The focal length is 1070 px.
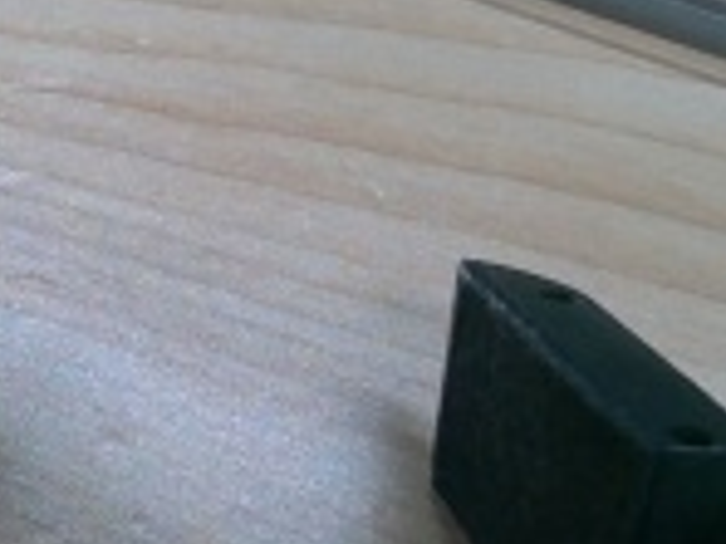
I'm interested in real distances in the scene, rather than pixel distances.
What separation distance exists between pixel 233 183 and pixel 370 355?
26 millimetres

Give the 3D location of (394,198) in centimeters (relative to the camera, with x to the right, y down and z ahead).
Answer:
(0.3, -0.8, 12.9)

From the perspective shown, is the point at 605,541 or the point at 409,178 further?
the point at 409,178

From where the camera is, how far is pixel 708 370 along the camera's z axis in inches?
4.90

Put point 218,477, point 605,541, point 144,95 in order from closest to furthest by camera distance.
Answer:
1. point 605,541
2. point 218,477
3. point 144,95

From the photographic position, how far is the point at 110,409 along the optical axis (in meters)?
0.107

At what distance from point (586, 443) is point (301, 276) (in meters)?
0.049

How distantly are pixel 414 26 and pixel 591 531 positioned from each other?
0.084m

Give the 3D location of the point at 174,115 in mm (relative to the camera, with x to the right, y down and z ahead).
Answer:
(-23, -19, 129)

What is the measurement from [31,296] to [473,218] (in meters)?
0.052

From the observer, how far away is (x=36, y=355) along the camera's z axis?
0.109m

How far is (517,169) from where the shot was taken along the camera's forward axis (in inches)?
5.29

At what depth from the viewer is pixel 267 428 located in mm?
110

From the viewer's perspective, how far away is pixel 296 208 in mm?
125

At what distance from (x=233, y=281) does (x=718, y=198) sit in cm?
5.9

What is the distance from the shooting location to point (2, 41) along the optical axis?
0.130 meters

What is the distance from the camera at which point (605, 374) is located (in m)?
0.081

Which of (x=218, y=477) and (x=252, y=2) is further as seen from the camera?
(x=252, y=2)

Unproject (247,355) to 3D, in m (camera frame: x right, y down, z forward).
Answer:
(-0.012, 0.009, 0.114)

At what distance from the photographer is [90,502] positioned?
102 mm

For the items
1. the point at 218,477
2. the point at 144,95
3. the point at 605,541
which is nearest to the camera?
the point at 605,541

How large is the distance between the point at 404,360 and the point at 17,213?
0.046 metres
